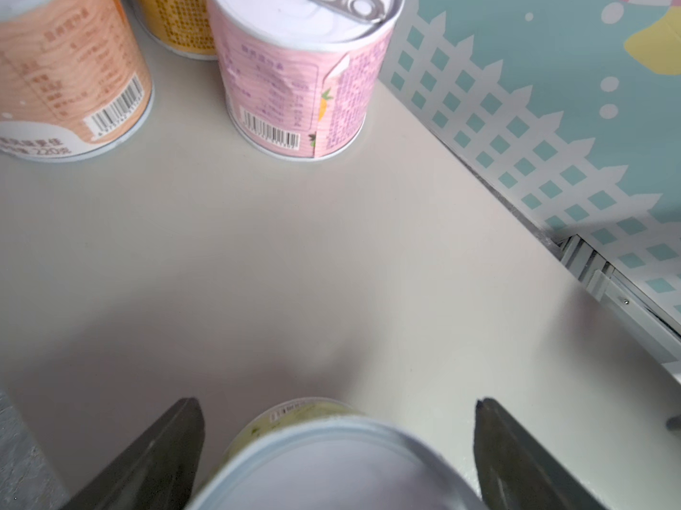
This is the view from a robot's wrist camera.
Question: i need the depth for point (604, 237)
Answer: About 23.1 inches

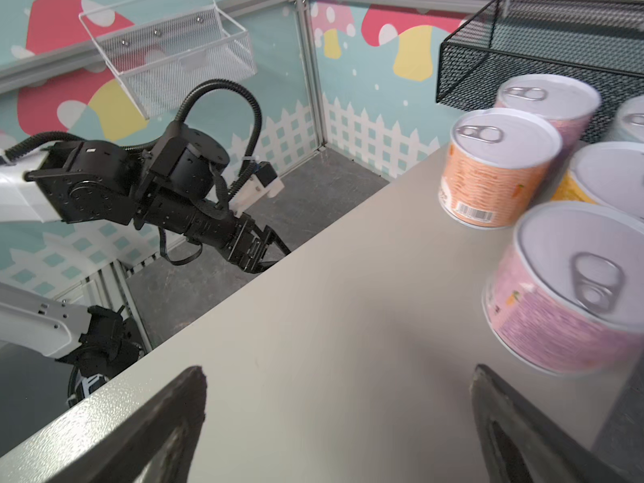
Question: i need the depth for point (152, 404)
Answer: About 3.1 inches

